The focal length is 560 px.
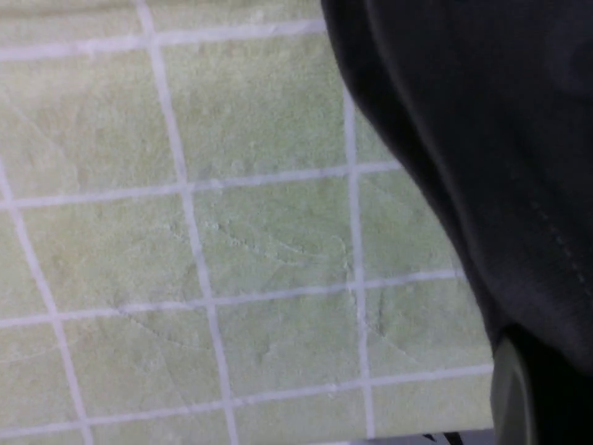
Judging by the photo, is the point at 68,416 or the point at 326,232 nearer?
the point at 326,232

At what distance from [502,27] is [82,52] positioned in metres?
0.106

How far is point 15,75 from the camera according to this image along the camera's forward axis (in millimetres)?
145

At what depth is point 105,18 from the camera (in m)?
0.139

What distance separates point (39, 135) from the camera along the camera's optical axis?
0.504ft

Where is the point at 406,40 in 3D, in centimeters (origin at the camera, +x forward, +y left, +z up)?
(13.8, -2.7, 4.5)

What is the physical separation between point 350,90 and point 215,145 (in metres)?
0.040

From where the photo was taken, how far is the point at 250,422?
0.672 feet

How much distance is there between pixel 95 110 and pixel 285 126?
0.163 ft

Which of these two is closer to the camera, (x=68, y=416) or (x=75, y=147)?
(x=75, y=147)

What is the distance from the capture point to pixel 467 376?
0.655 feet

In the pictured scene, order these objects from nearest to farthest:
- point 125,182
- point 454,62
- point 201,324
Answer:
point 454,62
point 125,182
point 201,324

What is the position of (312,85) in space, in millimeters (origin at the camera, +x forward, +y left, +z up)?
(149, -4, 37)

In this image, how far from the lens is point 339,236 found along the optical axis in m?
0.172

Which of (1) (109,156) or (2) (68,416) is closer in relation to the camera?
(1) (109,156)

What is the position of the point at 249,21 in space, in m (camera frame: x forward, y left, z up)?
(0.141, 0.012, 0.050)

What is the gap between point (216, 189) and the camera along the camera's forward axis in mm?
163

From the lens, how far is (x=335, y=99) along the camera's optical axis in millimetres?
152

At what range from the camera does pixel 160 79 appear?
0.147 m

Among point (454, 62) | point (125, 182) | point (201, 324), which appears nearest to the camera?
point (454, 62)

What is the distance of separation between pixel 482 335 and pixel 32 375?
153 mm

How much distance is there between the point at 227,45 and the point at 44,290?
0.311ft
